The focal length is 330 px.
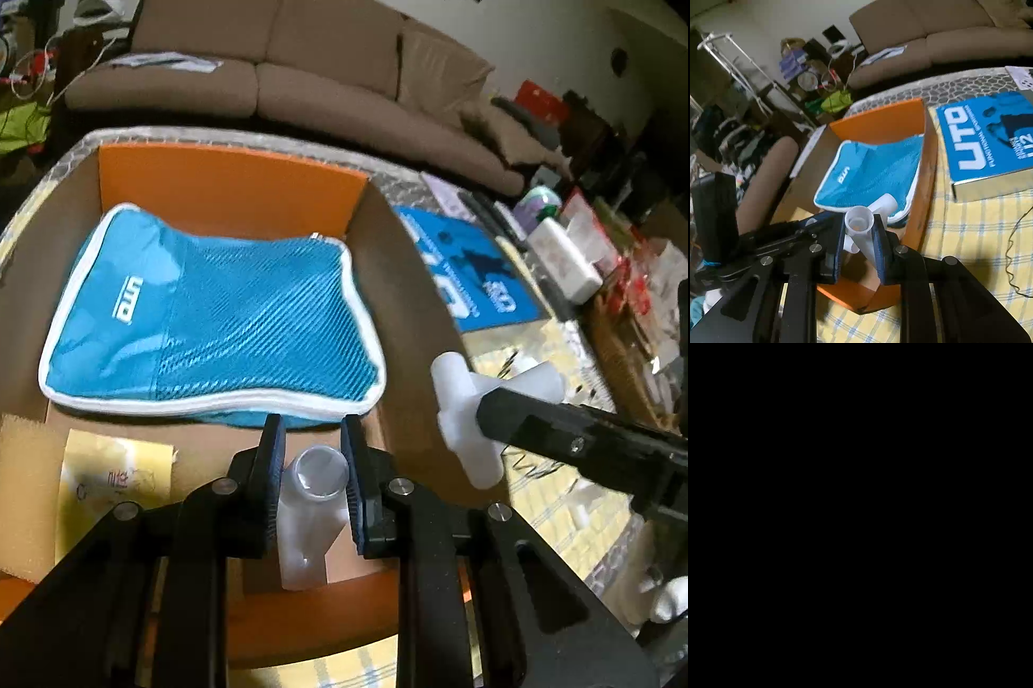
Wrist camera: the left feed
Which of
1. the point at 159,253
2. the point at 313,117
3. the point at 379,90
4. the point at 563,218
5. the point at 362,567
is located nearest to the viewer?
the point at 362,567

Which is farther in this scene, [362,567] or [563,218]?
[563,218]

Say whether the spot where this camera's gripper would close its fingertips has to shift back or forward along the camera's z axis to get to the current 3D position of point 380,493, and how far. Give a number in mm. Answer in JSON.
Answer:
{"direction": "back", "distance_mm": 53}

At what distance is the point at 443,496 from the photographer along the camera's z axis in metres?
0.168

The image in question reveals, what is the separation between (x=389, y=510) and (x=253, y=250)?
22.8 centimetres

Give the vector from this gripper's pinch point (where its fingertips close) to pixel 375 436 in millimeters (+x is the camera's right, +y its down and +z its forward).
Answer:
(36, 31, 92)

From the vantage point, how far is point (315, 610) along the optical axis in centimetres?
11.6

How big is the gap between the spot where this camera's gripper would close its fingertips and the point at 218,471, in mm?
81

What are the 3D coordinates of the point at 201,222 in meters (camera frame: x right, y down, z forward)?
(-0.120, -0.104, 0.244)

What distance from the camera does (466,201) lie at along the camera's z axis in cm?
58.8

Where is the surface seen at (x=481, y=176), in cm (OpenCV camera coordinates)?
(58.1, -68.0, 112.9)

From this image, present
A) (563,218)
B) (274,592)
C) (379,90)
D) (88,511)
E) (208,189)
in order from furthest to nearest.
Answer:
1. (379,90)
2. (563,218)
3. (208,189)
4. (274,592)
5. (88,511)

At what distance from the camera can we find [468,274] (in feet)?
0.976

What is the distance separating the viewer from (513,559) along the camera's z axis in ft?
0.170

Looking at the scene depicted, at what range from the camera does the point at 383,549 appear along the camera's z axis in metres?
0.067

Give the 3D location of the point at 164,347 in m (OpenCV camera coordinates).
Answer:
(-0.102, 0.002, 0.166)

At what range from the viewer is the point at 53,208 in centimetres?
12.3

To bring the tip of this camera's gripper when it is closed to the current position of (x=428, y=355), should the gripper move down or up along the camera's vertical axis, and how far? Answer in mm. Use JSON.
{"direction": "up", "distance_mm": 26}

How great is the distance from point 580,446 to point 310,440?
0.521 ft

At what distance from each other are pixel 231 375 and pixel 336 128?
0.949m

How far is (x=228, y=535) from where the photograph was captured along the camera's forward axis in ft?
0.212

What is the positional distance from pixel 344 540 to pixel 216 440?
0.330 ft

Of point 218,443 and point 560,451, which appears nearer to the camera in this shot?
point 560,451

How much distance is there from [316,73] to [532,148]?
996 mm

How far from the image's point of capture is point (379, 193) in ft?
0.805

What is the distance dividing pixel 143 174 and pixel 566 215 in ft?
2.524
